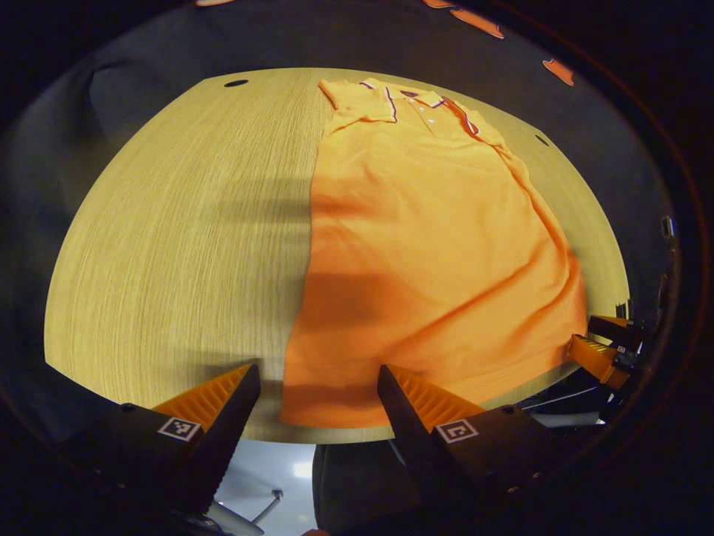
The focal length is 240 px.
* **the spot at x=440, y=239 camera depth:** 20.6 centimetres
* **lens-to-spot at x=401, y=160 distance:** 24.1 centimetres
* **range the spot at x=279, y=403 to the spot at x=401, y=160:** 28.6 centimetres
* **more distant of the spot at x=223, y=397 / the spot at x=489, y=267:** the spot at x=489, y=267
* **the spot at x=388, y=202 depth beyond the spot at x=404, y=280:** 2.8 centimetres
* **the spot at x=279, y=403 range from camera:** 13.5 centimetres
* **true distance the spot at x=223, y=397 to the spot at x=489, y=267:** 23.5 centimetres
